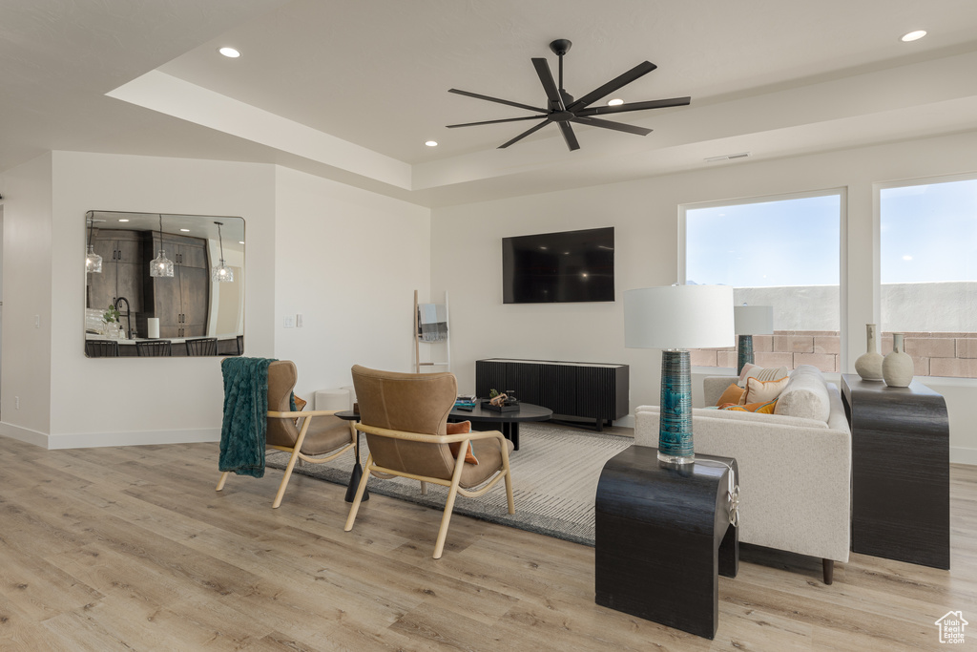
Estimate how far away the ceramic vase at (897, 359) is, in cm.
279.3
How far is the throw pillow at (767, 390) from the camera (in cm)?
299.8
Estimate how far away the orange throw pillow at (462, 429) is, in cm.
281.2
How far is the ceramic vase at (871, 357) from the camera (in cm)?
304.7
